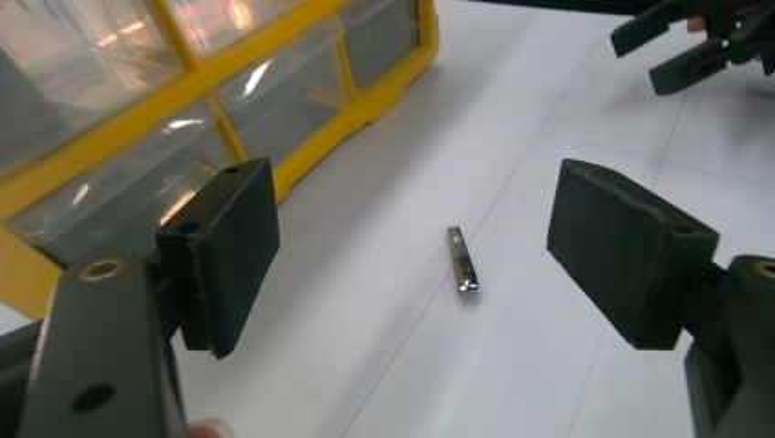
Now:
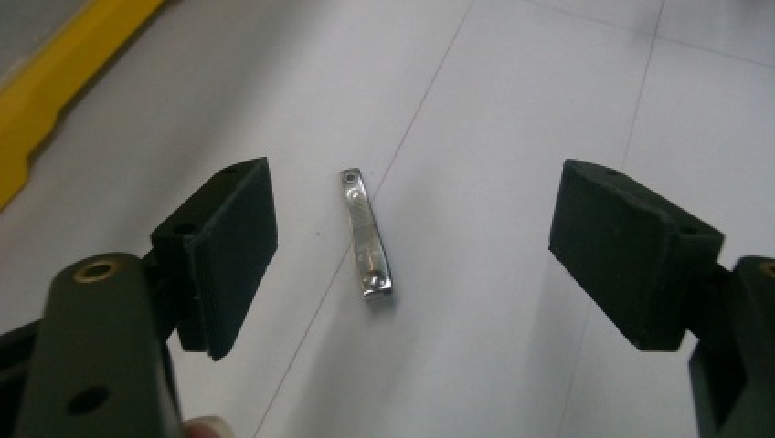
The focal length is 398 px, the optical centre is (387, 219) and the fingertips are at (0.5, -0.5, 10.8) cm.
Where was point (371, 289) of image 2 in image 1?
[465, 286]
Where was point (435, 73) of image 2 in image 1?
[509, 178]
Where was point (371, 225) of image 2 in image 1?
[465, 255]
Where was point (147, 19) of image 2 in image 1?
[334, 145]
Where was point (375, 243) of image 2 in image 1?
[468, 264]
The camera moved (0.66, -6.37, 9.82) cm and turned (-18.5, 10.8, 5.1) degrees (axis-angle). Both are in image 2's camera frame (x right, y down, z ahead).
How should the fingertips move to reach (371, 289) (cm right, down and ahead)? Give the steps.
Same point in image 1: (465, 286)
Lens distortion: small
Without the rotation = (465, 286) rotated by (18.5, -10.8, -5.1) degrees = (388, 152)
Parallax in y = 152 - 289 = -137 px
Pixels from centre = 152 - 219 = -67 px
Depth = (focal length × move down - pixels from centre × move ahead) / parallax = (398 × (-6.37) - (-67) × 9.82) / (-137) = (-2535.26 - (-657.94)) / (-137) = -1877.32 / (-137) = 13.7 cm
Right of the camera = (x - centre x) × depth / focal length = (371 - 387) × 13.7 / 398 = -0.6 cm
Down from the camera = (y - centre y) × depth / focal length = (289 - 219) × 13.7 / 398 = 2.4 cm
From the fingertips = (right, down, depth) - fingertips = (-0.6, 2.4, 13.7) - (0.5, -0.5, 10.8) = (-1.1, 2.9, 2.9) cm
Between the fingers? no
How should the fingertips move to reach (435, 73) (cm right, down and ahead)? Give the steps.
Same point in image 1: (509, 178)
Lens distortion: small
Without the rotation = (509, 178) rotated by (18.5, -10.8, -5.1) degrees = (427, 35)
Parallax in y = 35 - 73 = -38 px
Pixels from centre = 35 - 219 = -184 px
Depth = (focal length × move down - pixels from centre × move ahead) / parallax = (398 × (-6.37) - (-184) × 9.82) / (-38) = (-2535.26 - (-1806.88)) / (-38) = -728.38 / (-38) = 19.2 cm
Right of the camera = (x - centre x) × depth / focal length = (435 - 387) × 19.2 / 398 = 2.3 cm
Down from the camera = (y - centre y) × depth / focal length = (73 - 219) × 19.2 / 398 = -7.0 cm
From the fingertips = (right, down, depth) - fingertips = (2.3, -7.0, 19.2) - (0.5, -0.5, 10.8) = (1.8, -6.5, 8.4) cm
Between the fingers? no
